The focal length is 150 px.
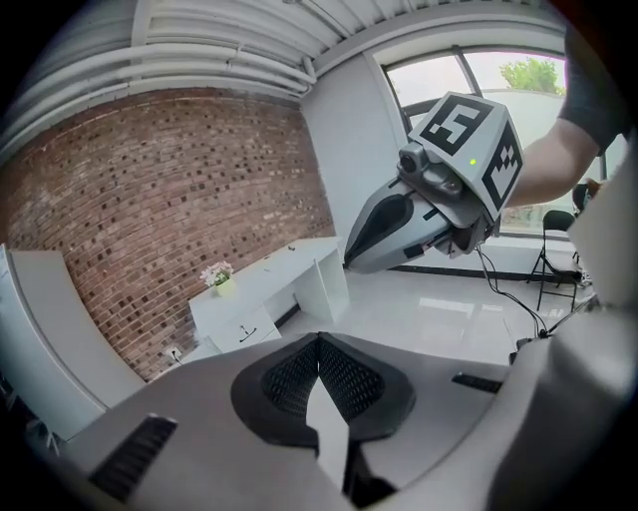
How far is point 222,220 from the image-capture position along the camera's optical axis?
1.120 metres

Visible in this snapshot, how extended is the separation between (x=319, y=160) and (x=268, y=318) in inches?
79.69

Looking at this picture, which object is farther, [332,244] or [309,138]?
[309,138]

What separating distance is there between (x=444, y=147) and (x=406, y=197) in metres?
0.059

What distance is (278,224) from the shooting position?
153.4 cm

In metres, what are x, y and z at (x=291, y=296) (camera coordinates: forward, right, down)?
(1.624, -0.312, 0.445)

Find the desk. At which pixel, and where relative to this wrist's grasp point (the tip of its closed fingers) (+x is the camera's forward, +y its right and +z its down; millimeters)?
[275,271], offset (896, -310, 51)

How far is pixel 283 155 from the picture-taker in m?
1.499

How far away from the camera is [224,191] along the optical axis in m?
1.104

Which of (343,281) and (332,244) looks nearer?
(332,244)

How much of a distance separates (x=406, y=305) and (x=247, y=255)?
158.3 cm

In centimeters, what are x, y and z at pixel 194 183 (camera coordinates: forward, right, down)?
(91.5, -97.6, -57.6)

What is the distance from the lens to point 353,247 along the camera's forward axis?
16.0cm

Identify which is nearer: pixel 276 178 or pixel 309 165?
pixel 276 178

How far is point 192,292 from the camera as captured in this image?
3.146 ft

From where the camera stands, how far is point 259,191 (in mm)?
1348

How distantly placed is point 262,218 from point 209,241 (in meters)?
0.534

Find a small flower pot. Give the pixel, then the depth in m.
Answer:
[217,277], 0.775 m

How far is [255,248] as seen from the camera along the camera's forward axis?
4.464ft
